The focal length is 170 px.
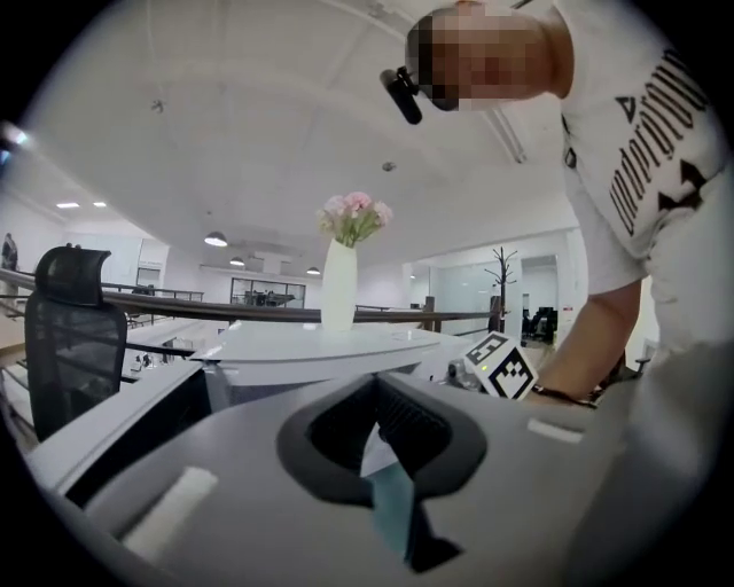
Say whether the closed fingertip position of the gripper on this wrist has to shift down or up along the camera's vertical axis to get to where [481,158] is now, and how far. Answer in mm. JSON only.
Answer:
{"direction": "up", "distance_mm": 2341}

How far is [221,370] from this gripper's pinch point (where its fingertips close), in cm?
16.9

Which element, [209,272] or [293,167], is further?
[209,272]

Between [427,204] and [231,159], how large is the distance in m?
4.19

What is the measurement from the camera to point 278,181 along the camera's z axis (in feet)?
10.57

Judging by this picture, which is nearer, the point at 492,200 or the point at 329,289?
the point at 329,289

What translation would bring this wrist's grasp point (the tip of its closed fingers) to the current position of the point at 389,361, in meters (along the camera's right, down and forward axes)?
(0.021, 0.052, 0.136)

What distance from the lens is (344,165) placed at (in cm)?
288.3

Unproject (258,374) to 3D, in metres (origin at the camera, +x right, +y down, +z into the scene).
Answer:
(-0.123, 0.093, 0.161)

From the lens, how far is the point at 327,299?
0.33 m

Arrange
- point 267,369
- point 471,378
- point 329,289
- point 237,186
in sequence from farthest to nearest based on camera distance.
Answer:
point 237,186 → point 329,289 → point 471,378 → point 267,369

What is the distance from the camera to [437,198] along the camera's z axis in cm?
326.7

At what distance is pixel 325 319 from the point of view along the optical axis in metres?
0.33

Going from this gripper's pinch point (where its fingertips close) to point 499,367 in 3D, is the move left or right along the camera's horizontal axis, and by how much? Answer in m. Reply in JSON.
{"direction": "right", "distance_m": 0.160}

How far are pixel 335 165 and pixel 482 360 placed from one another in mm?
3770

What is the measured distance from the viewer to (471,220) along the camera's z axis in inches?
107.84

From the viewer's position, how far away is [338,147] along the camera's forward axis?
96.16 inches

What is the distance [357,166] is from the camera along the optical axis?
2905mm

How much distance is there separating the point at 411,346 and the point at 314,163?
3763mm

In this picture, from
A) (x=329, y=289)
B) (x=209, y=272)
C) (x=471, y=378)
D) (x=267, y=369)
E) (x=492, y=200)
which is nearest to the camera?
(x=267, y=369)

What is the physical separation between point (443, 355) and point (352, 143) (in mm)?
3334

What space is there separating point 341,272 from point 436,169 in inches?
139.43

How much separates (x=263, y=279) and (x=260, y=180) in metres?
3.87

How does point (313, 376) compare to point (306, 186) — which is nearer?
point (313, 376)

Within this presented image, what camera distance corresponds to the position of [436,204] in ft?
10.82

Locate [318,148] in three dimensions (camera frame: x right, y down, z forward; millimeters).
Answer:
(-904, -2492, 2446)

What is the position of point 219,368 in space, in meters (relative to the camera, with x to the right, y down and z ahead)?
(-0.157, 0.081, 0.138)
